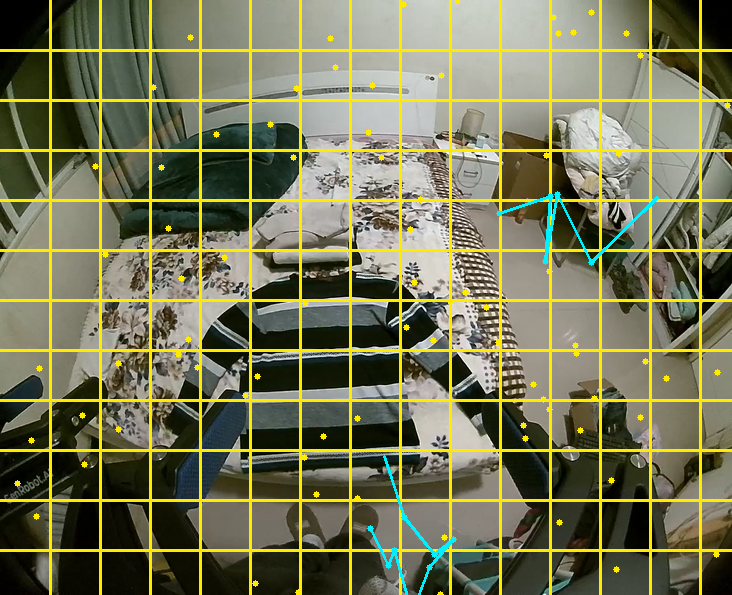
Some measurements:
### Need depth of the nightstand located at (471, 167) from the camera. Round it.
about 63 inches

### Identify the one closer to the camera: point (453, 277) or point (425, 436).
point (425, 436)

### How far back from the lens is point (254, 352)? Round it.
about 30 inches

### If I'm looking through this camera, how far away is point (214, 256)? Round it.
about 39 inches

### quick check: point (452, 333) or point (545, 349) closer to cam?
point (452, 333)

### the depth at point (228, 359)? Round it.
about 30 inches

